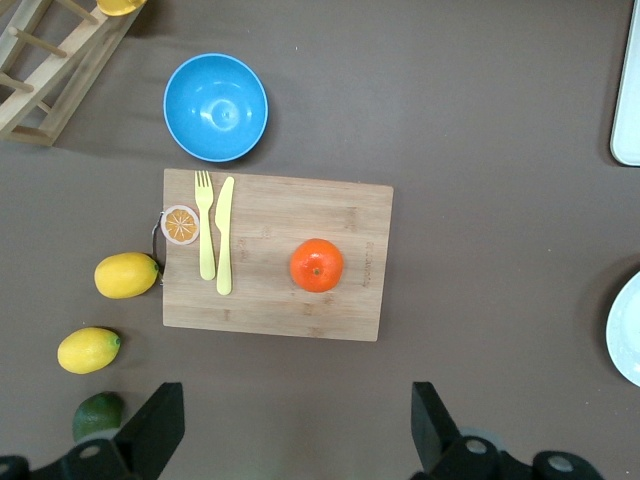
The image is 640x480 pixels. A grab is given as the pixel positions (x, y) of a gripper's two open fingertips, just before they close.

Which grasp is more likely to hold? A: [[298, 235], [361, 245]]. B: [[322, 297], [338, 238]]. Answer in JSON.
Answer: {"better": "B", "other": "slips"}

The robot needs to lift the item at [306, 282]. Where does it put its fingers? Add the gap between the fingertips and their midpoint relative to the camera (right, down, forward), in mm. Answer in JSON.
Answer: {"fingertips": [[284, 264], [348, 265]], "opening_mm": 90, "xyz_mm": [-9, 29, 552]}

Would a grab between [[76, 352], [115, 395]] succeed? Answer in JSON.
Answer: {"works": false, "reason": "finger_hits_object"}

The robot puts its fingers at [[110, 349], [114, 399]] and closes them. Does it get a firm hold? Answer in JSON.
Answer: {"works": false, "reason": "finger_hits_object"}

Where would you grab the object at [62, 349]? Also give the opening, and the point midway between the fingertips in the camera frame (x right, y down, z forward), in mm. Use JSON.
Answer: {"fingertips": [[72, 325], [112, 369]], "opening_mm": 89, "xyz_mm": [-349, 157, 582]}

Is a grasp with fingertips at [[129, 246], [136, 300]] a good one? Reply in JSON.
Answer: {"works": true}

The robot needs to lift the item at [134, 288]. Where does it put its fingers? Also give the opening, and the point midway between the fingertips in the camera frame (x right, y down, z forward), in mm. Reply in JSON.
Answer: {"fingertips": [[125, 245], [134, 301]], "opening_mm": 83, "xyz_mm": [-283, 43, 565]}

